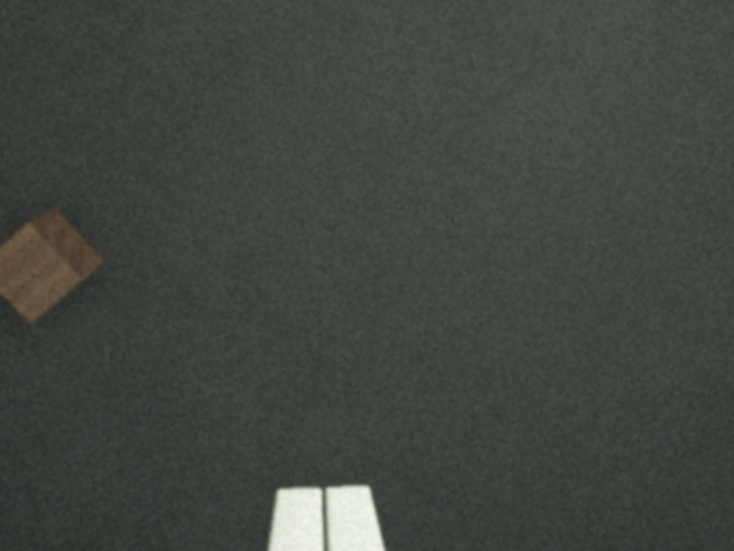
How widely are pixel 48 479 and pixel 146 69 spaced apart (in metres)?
0.22

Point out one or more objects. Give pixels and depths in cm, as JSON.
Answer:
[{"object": "block", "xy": [39, 264], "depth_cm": 28.5}]

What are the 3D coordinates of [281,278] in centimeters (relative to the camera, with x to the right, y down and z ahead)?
(-4.1, 0.2, 32.8)

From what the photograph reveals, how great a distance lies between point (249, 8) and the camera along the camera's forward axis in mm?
294

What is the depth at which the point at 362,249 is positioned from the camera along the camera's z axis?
32.6 cm

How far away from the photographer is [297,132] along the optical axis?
0.31 m

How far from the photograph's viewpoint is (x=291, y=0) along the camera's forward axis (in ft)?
0.96

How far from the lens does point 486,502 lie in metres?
0.37

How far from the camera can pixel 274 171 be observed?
0.31 metres

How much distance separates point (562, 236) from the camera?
1.085 feet

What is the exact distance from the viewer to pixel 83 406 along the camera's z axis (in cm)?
34.1

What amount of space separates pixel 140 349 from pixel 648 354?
10.04 inches

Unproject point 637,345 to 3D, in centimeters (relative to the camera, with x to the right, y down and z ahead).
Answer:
(13.4, 3.5, 34.9)
